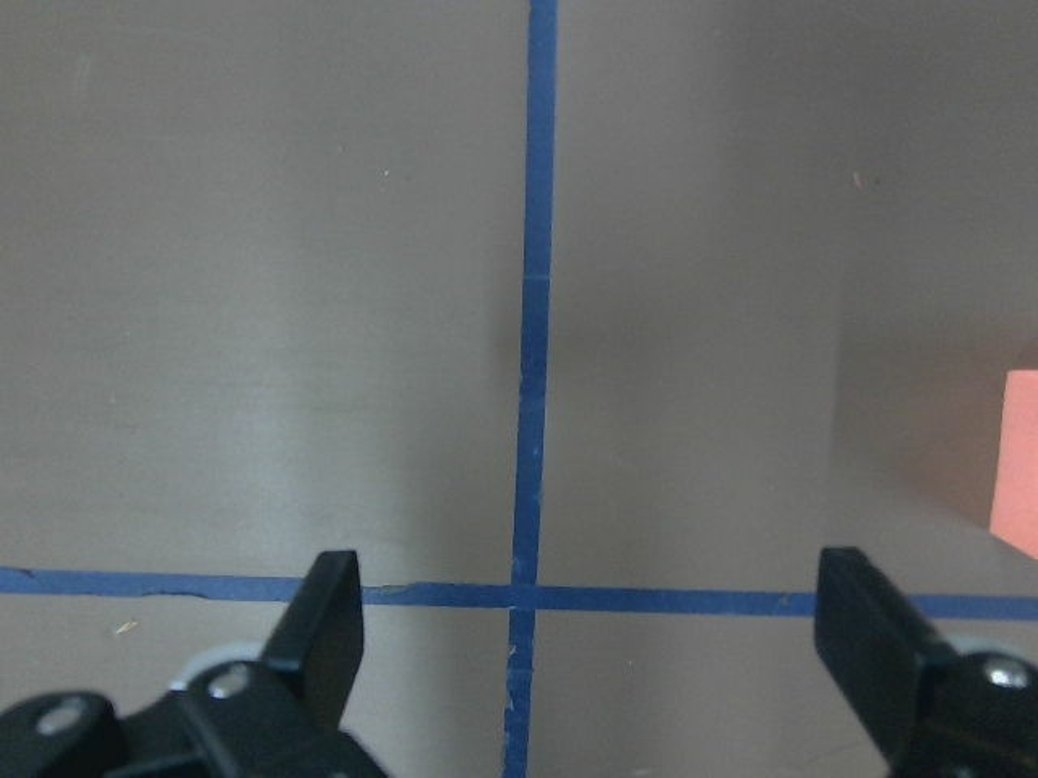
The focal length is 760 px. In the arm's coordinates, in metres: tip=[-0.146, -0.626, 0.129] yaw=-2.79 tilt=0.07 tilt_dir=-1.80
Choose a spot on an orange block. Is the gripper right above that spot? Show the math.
Orange block: pixel (1014, 511)
Where the gripper would land: (558, 437)
Offset right in the image ≈ 0.167 m
Offset up in the image ≈ -0.028 m
Image right, in the arm's axes = (cos(yaw), sin(yaw)) = (cos(-2.79), sin(-2.79)) = (-0.939, -0.344)
Image up, in the arm's axes = (-sin(yaw), cos(yaw)) = (0.344, -0.939)
Move = offset right × image right + offset up × image up = 0.167 × (-0.939, -0.344) + (-0.028) × (0.344, -0.939) = (-0.166, -0.031) m
New position = tip + move = (-0.146, -0.626) + (-0.166, -0.031) = (-0.312, -0.657) m
Length of the move = √((-0.166)² + (-0.031)²) = 0.169 m
Lined up (within 0.02 m)? 0.169 ≥ 0.02, so no
